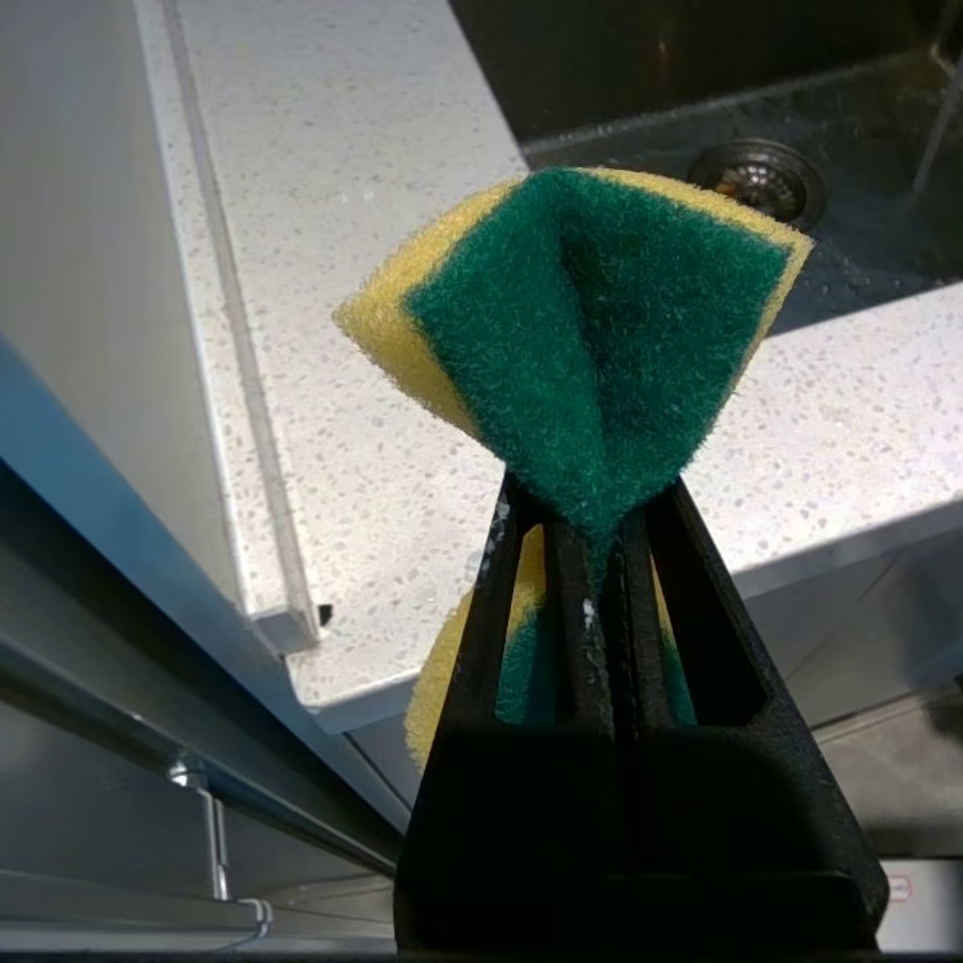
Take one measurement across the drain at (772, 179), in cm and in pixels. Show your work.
Physical size ~ 11.4 cm
Opposite edges: (705, 150), (824, 201)
Apparent size = sqrt((824 - 705)**2 + (201 - 150)**2) = 129 px
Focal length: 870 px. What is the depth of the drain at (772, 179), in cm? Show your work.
Distance = focal length * physical size / apparent size = 870 * 11.4 / 129 = 76.9 cm
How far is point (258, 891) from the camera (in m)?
0.376
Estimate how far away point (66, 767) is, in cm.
24.3
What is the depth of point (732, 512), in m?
0.349
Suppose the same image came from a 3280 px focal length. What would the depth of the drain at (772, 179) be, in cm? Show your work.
Distance = focal length * physical size / apparent size = 3280 * 11.4 / 129 = 289.9 cm
